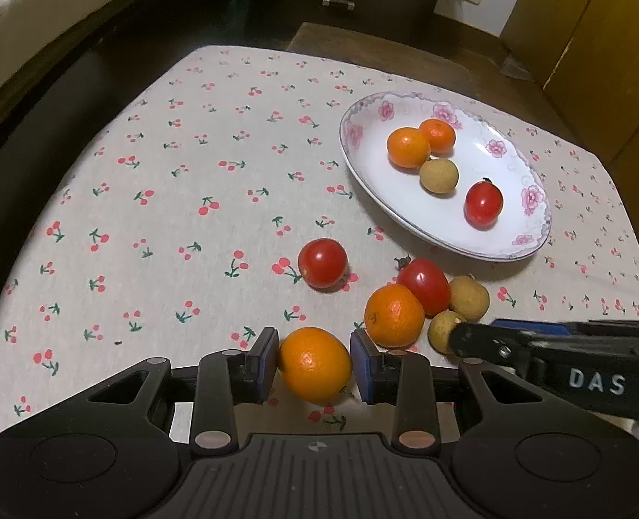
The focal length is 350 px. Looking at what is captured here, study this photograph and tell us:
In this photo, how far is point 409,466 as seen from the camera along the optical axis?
5.4 cm

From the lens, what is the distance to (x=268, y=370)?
0.118 m

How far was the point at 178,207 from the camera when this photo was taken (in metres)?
0.218

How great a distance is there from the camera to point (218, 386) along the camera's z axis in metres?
0.083

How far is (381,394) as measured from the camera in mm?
104

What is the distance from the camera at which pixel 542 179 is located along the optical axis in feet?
1.066

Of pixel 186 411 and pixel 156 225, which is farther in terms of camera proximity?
pixel 156 225

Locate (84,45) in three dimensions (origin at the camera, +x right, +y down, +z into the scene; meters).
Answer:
(-0.225, -0.206, 0.226)

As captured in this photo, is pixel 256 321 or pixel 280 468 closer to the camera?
pixel 280 468

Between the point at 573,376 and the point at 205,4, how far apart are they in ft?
2.554

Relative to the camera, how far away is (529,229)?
0.240 m

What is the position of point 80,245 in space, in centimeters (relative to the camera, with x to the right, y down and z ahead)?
(-15.7, -0.9, 18.8)

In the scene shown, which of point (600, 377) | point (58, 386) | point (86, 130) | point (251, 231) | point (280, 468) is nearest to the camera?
point (280, 468)

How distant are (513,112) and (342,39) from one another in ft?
2.773

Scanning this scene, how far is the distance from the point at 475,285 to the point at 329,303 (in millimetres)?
93

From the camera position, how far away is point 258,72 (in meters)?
0.332

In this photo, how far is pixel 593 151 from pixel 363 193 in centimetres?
90.8

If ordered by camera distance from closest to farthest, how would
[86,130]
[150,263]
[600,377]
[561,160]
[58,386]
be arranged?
1. [600,377]
2. [58,386]
3. [150,263]
4. [86,130]
5. [561,160]

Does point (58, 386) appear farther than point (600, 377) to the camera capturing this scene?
Yes

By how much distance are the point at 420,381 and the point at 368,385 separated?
2.5cm

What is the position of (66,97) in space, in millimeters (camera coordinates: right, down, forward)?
(-224, -144, 221)

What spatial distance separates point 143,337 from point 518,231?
277 mm

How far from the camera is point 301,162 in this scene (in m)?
0.263
